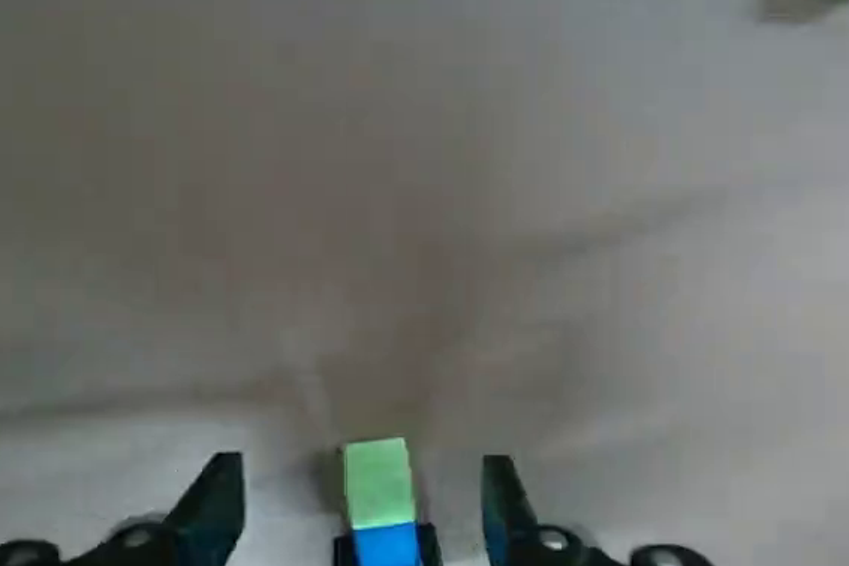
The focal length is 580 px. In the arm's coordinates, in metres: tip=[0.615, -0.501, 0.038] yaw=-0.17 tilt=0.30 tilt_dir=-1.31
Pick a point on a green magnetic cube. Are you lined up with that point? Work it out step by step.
Green magnetic cube: pixel (376, 481)
Going straight down, the gripper lands at: (358, 401)
Gap right in the image ~ 0.004 m
Gap up in the image ~ -0.020 m
Image right, in the arm's axes = (cos(yaw), sin(yaw)) = (cos(-0.17), sin(-0.17)) = (0.986, -0.169)
Image up, in the arm's axes = (-sin(yaw), cos(yaw)) = (0.169, 0.986)
Move = gap right * image right + gap up * image up = 0.004 * (0.986, -0.169) + (-0.020) * (0.169, 0.986) = (0.001, -0.020) m
New position = tip + move = (0.615, -0.501) + (0.001, -0.020) = (0.616, -0.521) m
Length of the move = sqrt(0.001**2 + (-0.020)**2) = 0.02002 m
Lined up (within 0.02 m)? 0.02002 >= 0.02, so no
